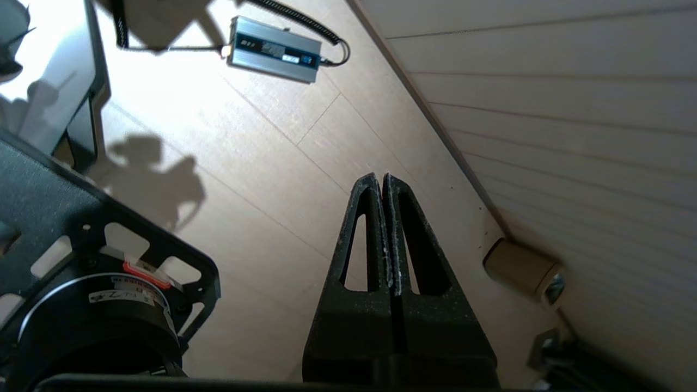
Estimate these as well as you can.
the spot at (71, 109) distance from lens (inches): 19.6
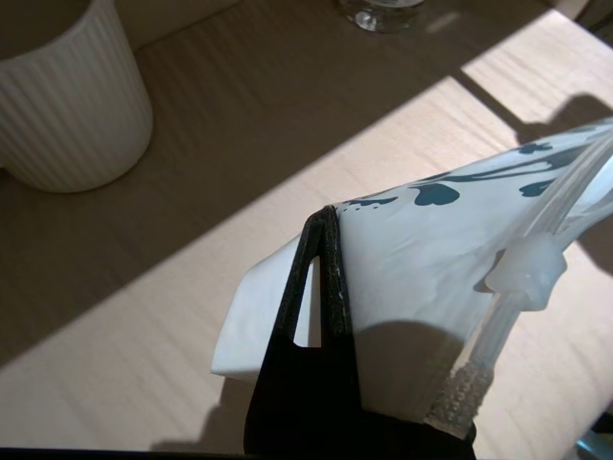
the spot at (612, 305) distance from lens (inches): 9.2
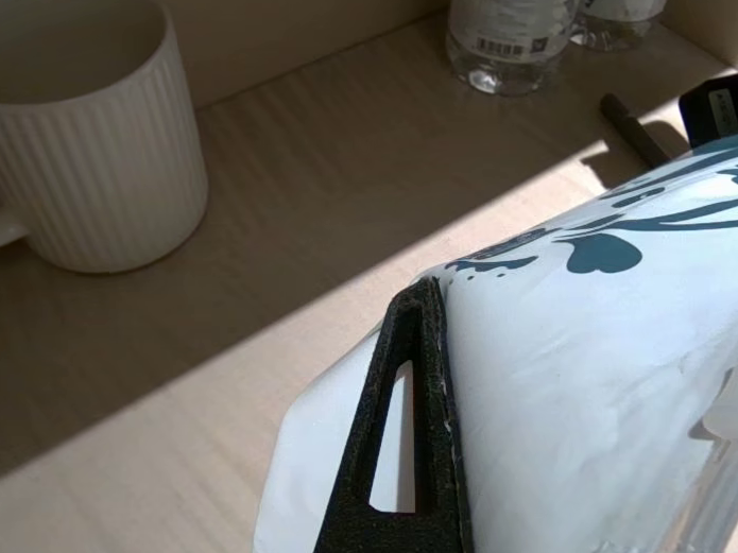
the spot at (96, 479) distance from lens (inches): 10.2
